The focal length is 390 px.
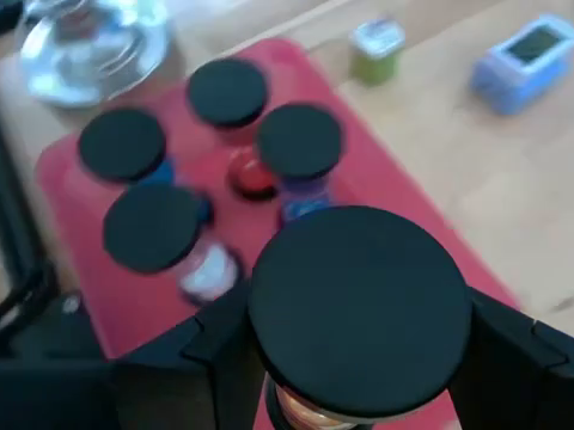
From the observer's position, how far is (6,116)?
0.357 meters

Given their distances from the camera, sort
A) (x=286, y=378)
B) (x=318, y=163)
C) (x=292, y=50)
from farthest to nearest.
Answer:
1. (x=292, y=50)
2. (x=318, y=163)
3. (x=286, y=378)

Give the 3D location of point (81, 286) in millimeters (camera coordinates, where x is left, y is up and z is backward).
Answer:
(111, -39, -217)

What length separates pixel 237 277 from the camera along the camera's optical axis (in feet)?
0.879

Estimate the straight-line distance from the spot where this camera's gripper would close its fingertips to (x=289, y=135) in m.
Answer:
0.107

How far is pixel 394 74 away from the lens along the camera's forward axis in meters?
0.332

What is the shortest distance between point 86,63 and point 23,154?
9.6cm

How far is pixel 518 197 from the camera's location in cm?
27.6

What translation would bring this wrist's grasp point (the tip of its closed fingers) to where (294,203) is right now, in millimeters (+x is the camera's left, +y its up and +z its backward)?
(13, 27, -126)

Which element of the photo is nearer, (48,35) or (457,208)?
(457,208)

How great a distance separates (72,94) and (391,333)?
1.062 feet

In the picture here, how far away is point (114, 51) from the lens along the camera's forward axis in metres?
0.317

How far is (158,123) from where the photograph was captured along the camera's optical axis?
20.9 cm

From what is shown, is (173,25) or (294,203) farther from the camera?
(173,25)

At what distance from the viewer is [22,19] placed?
383 mm

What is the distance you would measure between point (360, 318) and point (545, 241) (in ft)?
0.823

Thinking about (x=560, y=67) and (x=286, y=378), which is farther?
(x=560, y=67)

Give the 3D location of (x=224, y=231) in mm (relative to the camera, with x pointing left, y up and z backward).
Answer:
(45, -12, -288)

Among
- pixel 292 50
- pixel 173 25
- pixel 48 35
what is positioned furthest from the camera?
pixel 173 25

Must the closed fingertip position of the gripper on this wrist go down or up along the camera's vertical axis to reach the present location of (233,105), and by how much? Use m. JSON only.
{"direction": "up", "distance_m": 0.077}

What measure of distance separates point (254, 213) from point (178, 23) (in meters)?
0.223

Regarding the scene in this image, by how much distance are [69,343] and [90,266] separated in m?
0.049

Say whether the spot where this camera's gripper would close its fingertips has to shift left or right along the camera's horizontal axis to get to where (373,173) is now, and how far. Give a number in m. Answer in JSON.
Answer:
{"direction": "right", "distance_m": 0.046}

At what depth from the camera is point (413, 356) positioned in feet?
0.234

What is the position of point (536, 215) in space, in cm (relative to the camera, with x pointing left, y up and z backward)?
(-18.2, 0.0, -26.9)

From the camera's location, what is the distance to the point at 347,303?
0.253 ft

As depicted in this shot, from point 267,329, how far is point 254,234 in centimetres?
21.1
